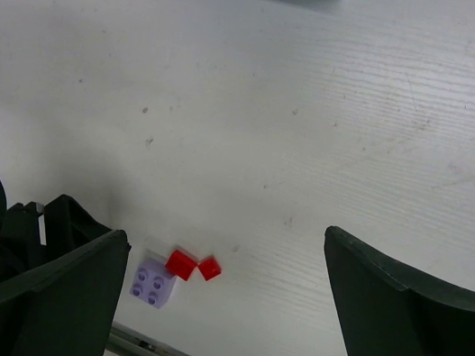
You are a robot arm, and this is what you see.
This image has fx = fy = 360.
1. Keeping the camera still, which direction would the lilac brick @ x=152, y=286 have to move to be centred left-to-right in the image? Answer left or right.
Right.
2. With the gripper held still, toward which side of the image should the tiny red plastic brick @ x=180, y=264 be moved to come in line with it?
Right.
